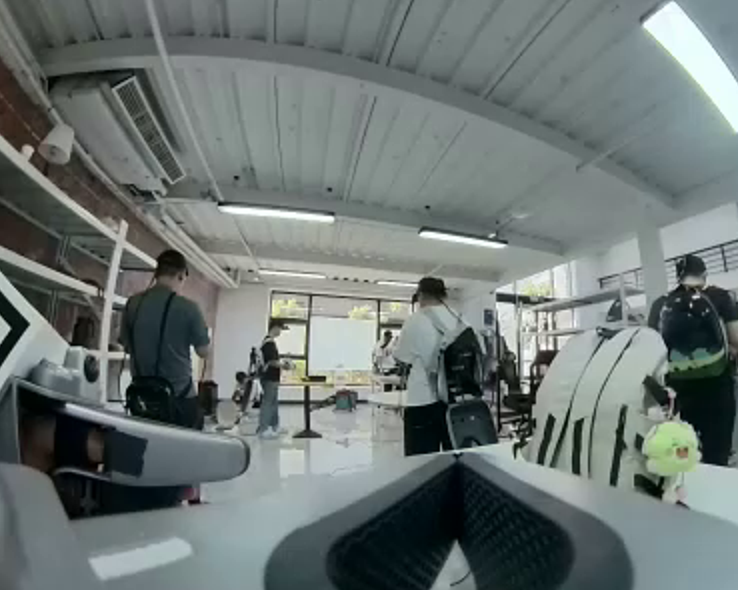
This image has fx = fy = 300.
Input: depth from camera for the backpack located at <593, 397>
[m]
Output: 0.48 meters.
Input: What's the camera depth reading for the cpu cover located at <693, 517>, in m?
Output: No cpu cover visible.
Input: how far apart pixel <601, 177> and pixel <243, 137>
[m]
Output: 3.22 meters.
